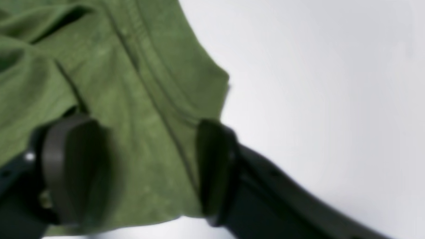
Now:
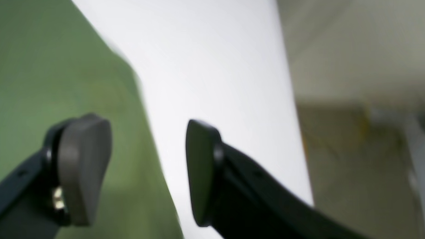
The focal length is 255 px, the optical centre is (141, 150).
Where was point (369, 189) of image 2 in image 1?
out of view
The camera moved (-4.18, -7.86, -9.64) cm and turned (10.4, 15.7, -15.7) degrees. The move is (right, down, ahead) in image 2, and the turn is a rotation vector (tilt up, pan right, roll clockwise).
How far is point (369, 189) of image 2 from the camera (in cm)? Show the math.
Same point in image 1: out of view, so can't triangulate
Depth ≈ 108.2 cm
